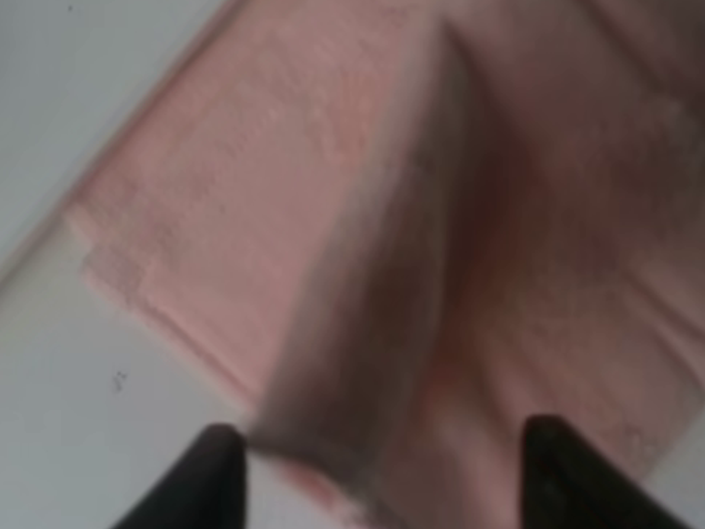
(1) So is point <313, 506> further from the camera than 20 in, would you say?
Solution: No.
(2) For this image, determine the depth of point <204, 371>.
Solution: ~7.9 in.
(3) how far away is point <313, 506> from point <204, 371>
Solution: ~1.5 in.
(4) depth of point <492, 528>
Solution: ~7.7 in.
